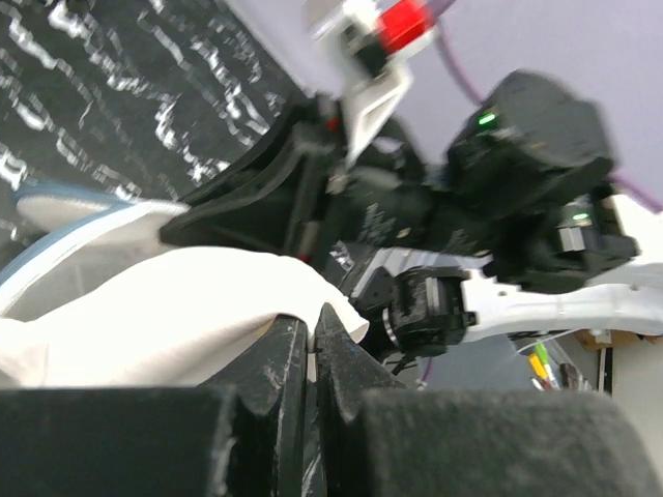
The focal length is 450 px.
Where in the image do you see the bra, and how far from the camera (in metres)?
(145, 312), 0.135 metres

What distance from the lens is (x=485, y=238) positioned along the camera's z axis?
0.917 feet

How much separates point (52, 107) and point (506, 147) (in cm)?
40.6

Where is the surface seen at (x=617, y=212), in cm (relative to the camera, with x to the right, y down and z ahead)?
(19.1, -2.4, 30.2)

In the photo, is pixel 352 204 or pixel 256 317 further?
pixel 352 204

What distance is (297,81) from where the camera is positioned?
2.148 ft

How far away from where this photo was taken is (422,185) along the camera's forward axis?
10.26 inches

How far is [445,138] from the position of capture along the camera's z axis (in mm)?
648

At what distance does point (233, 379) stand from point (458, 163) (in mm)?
192

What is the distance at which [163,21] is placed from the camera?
533 millimetres

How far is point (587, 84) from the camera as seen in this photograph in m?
0.53

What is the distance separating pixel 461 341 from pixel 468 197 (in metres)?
0.25

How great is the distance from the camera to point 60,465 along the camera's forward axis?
0.03m

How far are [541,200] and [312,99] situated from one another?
136 millimetres

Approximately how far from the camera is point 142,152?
0.45 m

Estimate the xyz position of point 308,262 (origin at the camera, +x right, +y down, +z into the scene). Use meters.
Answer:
(-0.014, 0.008, 0.267)

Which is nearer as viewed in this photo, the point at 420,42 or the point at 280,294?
the point at 280,294

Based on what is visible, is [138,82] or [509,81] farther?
[138,82]
